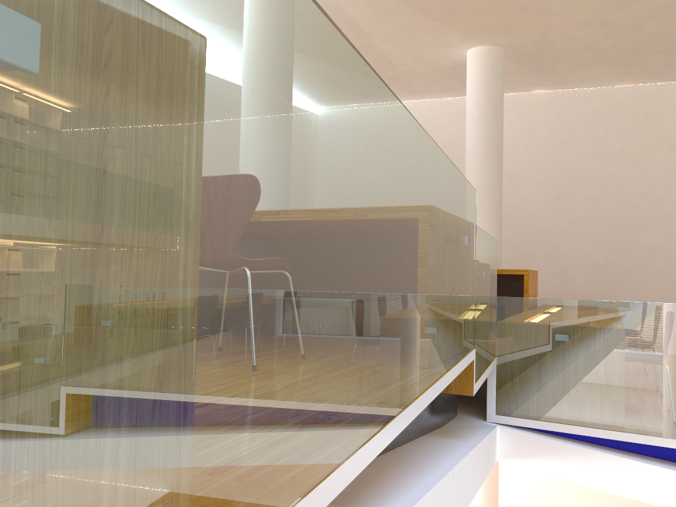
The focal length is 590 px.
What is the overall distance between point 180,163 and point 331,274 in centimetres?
45

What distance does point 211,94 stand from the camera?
0.64 meters

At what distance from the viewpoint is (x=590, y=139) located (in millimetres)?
7789

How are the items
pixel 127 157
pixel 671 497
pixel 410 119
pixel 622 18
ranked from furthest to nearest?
1. pixel 622 18
2. pixel 671 497
3. pixel 410 119
4. pixel 127 157

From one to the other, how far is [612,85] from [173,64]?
828 cm

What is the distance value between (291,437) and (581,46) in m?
6.92

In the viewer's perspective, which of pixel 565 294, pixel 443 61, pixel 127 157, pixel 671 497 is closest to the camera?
pixel 127 157

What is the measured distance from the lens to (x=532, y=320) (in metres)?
3.73

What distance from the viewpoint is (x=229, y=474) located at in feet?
2.24

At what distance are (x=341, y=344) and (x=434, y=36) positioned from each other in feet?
20.2

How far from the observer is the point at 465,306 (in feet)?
8.34

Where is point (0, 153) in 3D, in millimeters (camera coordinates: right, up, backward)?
(-228, 68, -396)

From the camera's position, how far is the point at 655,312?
339 centimetres

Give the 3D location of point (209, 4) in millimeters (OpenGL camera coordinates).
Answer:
(-139, 269, -633)

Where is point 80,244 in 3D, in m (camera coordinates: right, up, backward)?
(-0.20, 0.01, -0.46)

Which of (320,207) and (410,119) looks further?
(410,119)

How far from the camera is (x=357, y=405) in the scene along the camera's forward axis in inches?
44.5

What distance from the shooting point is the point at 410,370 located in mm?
1552

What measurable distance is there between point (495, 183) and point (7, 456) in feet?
21.7

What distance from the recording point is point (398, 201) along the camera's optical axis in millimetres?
1416

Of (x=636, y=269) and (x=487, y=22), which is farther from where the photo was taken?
(x=636, y=269)

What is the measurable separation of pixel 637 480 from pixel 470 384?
1403mm

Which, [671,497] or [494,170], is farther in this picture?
[494,170]
